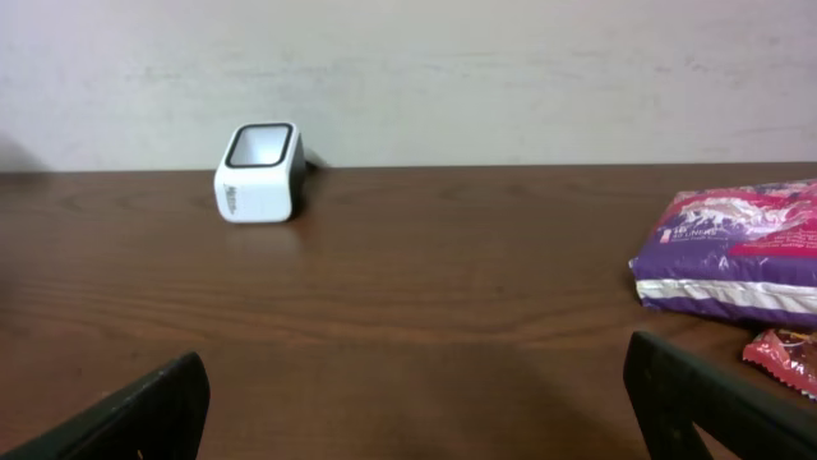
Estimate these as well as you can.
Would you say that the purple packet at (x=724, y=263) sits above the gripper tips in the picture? yes
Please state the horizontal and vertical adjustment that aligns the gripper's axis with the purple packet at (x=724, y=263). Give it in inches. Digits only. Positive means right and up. (8.7, -2.7)
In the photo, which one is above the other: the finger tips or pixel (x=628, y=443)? the finger tips
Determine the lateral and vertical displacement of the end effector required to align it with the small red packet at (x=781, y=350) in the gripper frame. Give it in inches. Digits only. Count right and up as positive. (10.0, -4.7)
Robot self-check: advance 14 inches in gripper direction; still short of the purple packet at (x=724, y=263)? no
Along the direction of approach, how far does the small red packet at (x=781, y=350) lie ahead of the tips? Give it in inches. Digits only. 5.8
